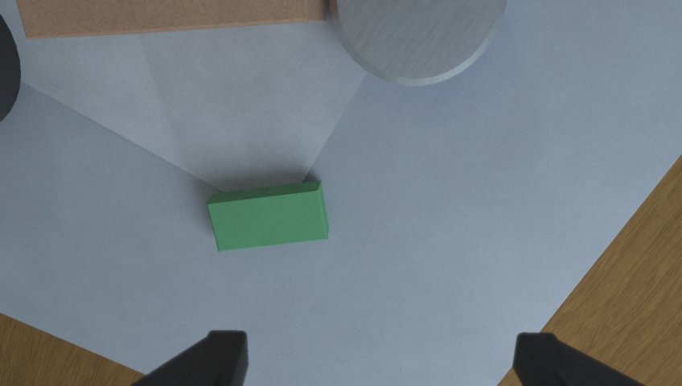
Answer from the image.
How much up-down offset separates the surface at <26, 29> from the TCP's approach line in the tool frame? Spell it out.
Up: six centimetres
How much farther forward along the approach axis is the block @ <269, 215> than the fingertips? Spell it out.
Eighteen centimetres
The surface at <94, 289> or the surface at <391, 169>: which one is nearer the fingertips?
The surface at <391, 169>
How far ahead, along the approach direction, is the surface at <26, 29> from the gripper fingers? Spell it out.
Eleven centimetres
